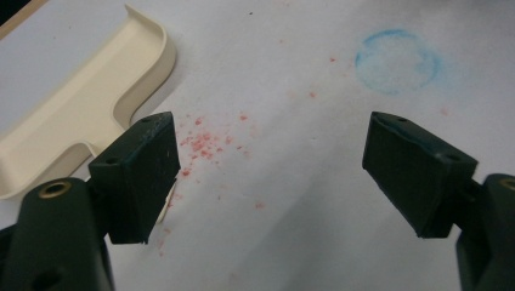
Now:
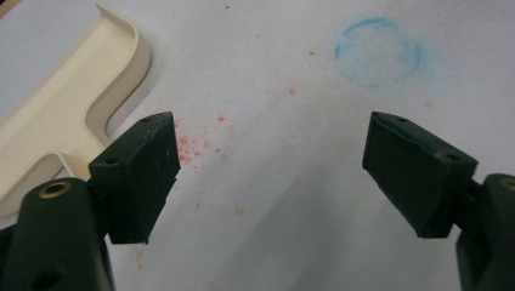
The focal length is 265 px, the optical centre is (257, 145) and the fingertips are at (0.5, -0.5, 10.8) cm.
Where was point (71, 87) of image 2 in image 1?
[98, 82]
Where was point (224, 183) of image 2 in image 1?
[244, 179]
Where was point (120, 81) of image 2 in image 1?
[148, 78]
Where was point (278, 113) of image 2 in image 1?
[299, 114]
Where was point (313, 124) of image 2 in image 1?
[333, 126]
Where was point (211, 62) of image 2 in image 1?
[235, 64]
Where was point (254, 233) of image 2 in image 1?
[273, 227]
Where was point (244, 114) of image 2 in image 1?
[266, 114]
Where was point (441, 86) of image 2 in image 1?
[457, 95]
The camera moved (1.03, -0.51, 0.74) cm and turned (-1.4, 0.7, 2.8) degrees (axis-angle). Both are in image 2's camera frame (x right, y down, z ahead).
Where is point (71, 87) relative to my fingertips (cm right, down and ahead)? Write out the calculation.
In image 1: (98, 82)
Lens distortion: small
Corrected for the turn = (98, 82) rotated by (1.4, -0.7, -2.8) degrees = (90, 83)
Disparity in x = 90 - 71 = 19 px
Pixels from centre = 90 - 257 = -167 px
Depth = (focal length * move right - pixels from centre * move ahead) / disparity = (265 * 1.03 - (-167) * 0.74) / 19 = (272.95 - (-123.58)) / 19 = 396.53 / 19 = 20.9 cm
Right of the camera ~ -14.9 cm
Down from the camera ~ -4.6 cm
Offset = (right, down, depth) - fingertips = (-14.9, -4.6, 20.9) - (0.5, -0.5, 10.8) = (-15.4, -4.1, 10.1) cm
Between the fingers? no
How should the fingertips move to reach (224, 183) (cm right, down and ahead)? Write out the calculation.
In image 1: (244, 179)
Lens distortion: small
Corrected for the turn = (244, 179) rotated by (1.4, -0.7, -2.8) degrees = (242, 173)
Disparity in x = 242 - 224 = 18 px
Pixels from centre = 242 - 257 = -15 px
Depth = (focal length * move right - pixels from centre * move ahead) / disparity = (265 * 1.03 - (-15) * 0.74) / 18 = (272.95 - (-11.1)) / 18 = 284.05 / 18 = 15.8 cm
Right of the camera = (x - centre x) * depth / focal length = (224 - 257) * 15.8 / 265 = -2.0 cm
Down from the camera = (y - centre y) * depth / focal length = (183 - 145) * 15.8 / 265 = 2.3 cm
Offset = (right, down, depth) - fingertips = (-2.0, 2.3, 15.8) - (0.5, -0.5, 10.8) = (-2.5, 2.8, 5.0) cm
Between the fingers? no
